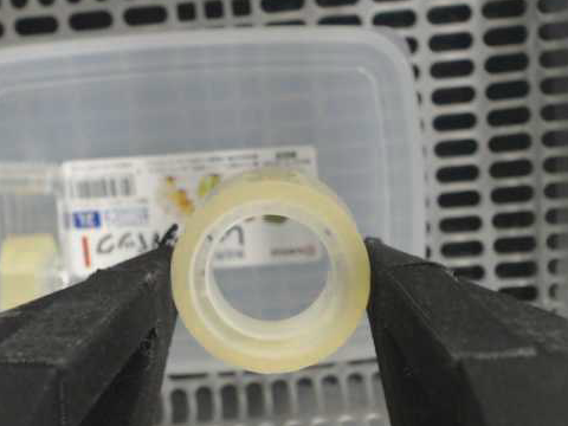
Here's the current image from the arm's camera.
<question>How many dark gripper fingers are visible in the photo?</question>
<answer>Two gripper fingers.</answer>
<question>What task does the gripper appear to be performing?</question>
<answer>Picking up or placing a ring-shaped roll.</answer>
<question>Estimate the true distance between the cellophane tape at (270,270) and the fruit-picture label at (175,195). In inches, please.</question>
<answer>2.1in.</answer>
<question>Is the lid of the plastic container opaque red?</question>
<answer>No, it is translucent and colourless.</answer>
